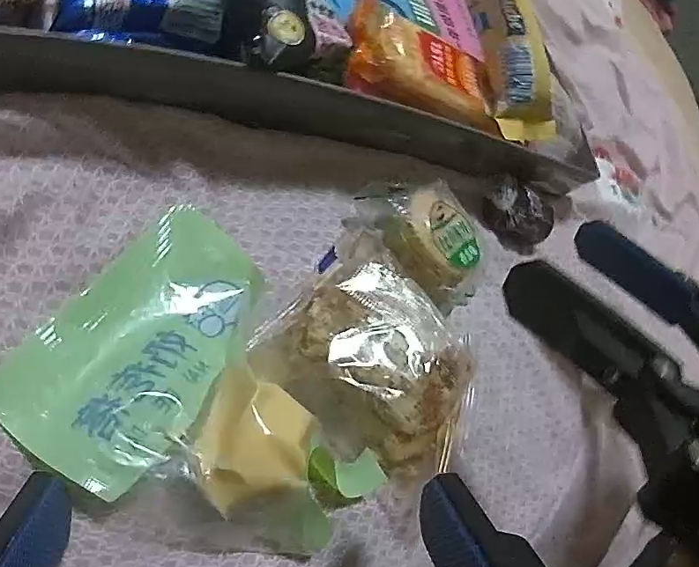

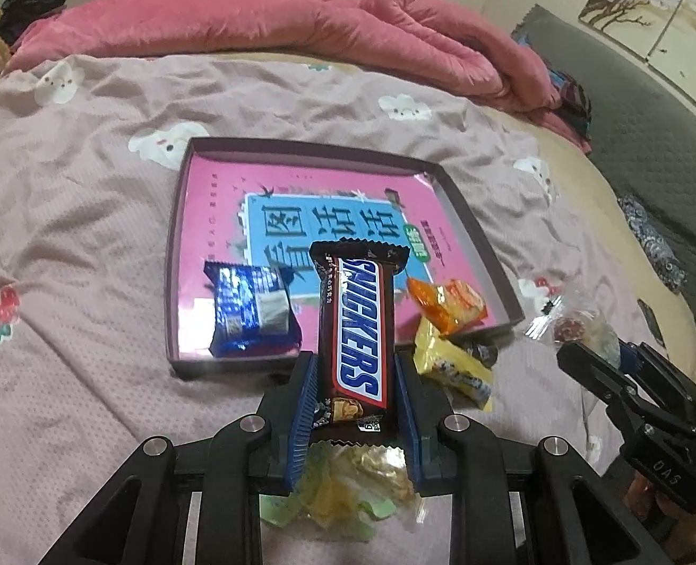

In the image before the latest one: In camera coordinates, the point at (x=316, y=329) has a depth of 14.9cm.
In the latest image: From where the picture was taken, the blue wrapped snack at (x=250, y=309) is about 20.6cm away.
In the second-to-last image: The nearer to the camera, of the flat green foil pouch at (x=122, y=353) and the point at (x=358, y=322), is the flat green foil pouch at (x=122, y=353).
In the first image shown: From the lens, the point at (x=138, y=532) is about 10.9cm away.
